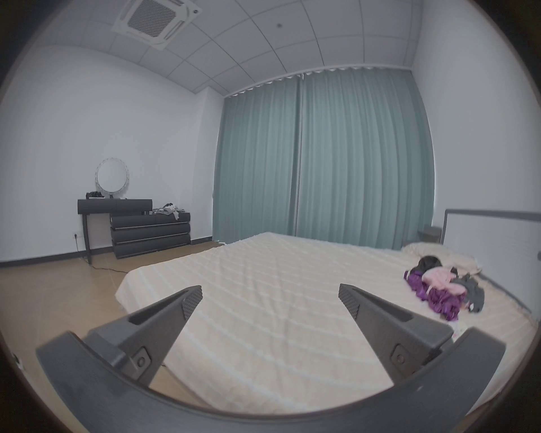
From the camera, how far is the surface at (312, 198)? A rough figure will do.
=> ~177 cm.
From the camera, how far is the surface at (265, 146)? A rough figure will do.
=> ~203 cm.
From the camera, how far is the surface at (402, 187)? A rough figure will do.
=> ~131 cm.
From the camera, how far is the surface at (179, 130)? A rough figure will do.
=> ~210 cm.
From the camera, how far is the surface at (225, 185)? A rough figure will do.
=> ~240 cm.
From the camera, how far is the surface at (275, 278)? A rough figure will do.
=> ~67 cm.
